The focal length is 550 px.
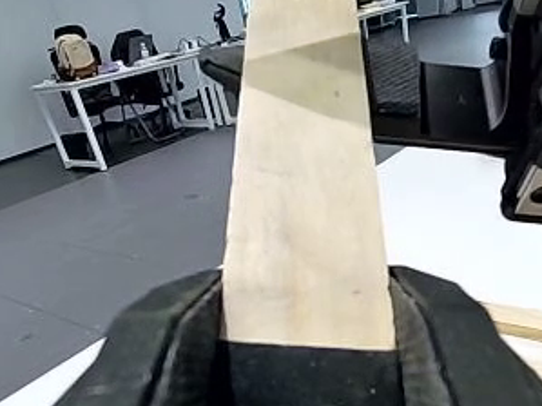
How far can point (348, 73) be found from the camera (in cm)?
12.8

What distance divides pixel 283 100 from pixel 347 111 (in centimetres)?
1.4

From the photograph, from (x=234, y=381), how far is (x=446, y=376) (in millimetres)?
34

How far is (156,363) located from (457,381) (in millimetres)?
37

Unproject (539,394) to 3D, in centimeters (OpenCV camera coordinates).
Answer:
(3.1, 2.2, 5.9)

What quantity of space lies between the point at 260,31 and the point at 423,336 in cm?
9.0

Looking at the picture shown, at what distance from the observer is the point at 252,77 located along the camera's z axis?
0.431 feet

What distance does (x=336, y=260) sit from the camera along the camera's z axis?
0.321 ft

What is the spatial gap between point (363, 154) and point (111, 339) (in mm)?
65

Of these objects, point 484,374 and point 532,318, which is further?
point 532,318

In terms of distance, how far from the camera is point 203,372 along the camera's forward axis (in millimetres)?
78

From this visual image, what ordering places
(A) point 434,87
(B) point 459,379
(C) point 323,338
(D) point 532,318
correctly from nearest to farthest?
(B) point 459,379 → (C) point 323,338 → (A) point 434,87 → (D) point 532,318

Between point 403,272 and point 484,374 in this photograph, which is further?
point 403,272

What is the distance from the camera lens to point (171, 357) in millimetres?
71

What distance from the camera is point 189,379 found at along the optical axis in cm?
7.3

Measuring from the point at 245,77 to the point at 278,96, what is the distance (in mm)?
11

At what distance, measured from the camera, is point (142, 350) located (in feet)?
0.23

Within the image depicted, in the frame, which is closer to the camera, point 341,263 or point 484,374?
point 484,374

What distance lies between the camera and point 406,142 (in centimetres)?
15.5

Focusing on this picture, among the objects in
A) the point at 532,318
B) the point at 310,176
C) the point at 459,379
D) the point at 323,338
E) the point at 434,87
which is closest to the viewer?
the point at 459,379

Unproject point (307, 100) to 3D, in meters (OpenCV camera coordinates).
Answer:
(0.008, -0.023, 0.125)

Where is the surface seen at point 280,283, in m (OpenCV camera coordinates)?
(0.002, 0.014, 0.095)

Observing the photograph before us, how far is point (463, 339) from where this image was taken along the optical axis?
6.8 centimetres
